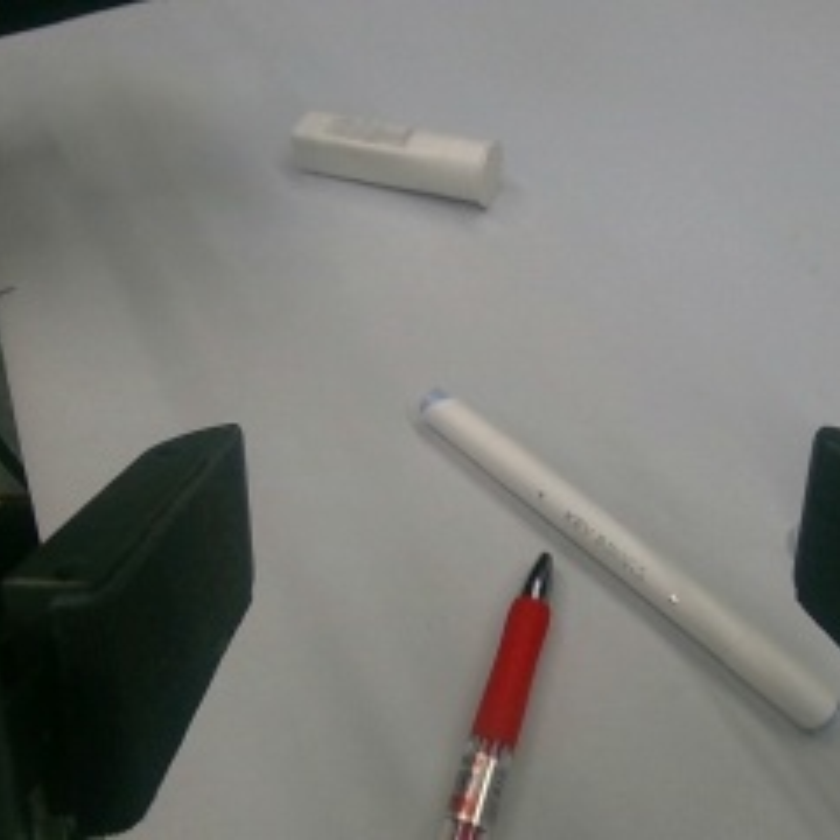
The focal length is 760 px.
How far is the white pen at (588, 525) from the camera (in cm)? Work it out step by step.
True size ≈ 14.1 cm
Endpoints: (430, 396), (829, 720)
Size in the image = sqrt((829 - 430)^2 + (720 - 396)^2) = 514 px
Depth = focal length * true size / size in the image = 760 * 14.1 / 514 = 20.8 cm
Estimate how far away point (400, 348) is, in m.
0.275
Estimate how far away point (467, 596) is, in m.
0.217
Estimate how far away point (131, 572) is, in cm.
6.5
